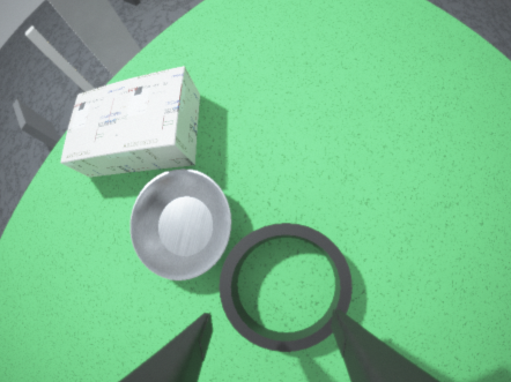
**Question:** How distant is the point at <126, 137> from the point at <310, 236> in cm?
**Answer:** 16.2 cm

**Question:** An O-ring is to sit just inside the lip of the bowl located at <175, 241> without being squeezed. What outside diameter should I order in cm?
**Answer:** 8.5 cm

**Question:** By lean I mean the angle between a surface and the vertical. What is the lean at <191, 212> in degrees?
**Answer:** 90°

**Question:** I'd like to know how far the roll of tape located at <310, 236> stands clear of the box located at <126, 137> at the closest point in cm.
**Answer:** 8.1 cm

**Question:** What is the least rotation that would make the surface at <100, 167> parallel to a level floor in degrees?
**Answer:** 90°

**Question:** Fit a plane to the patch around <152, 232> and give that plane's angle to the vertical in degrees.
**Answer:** 56°

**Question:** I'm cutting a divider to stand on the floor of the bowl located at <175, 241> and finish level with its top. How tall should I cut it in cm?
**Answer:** 1.7 cm

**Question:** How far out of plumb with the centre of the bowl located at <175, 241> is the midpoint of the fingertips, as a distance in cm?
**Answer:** 9.7 cm

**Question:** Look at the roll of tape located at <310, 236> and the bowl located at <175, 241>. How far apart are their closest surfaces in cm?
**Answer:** 0.5 cm

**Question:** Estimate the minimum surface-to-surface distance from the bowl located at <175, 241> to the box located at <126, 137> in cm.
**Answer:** 1.0 cm

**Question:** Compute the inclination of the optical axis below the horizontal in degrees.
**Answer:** 73°

